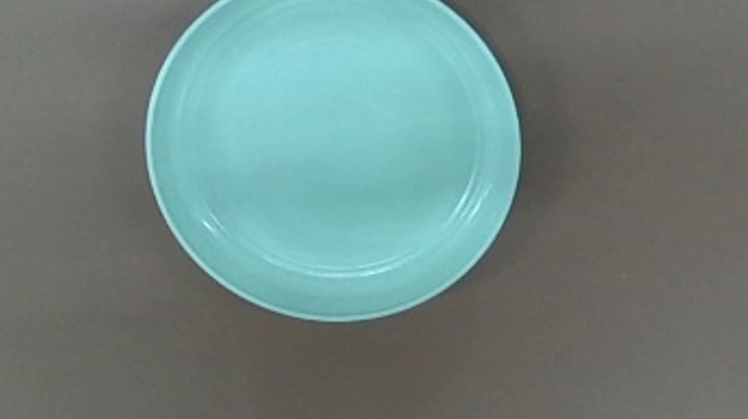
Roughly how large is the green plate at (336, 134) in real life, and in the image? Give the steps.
Physical span ≈ 19.5 cm
Edges: (203, 15), (461, 273)
Span in the image = √((461 − 203)² + (273 − 15)²) = 365 px
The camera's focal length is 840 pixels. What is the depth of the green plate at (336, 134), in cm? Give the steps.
Distance = focal length × physical span ÷ span in the image = 840 × 19.5 ÷ 365 = 44.9 cm
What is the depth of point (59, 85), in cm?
45.7
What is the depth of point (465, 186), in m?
0.463
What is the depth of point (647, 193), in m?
0.475
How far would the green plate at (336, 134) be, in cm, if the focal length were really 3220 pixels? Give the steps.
Distance = focal length × physical span ÷ span in the image = 3220 × 19.5 ÷ 365 = 172.0 cm
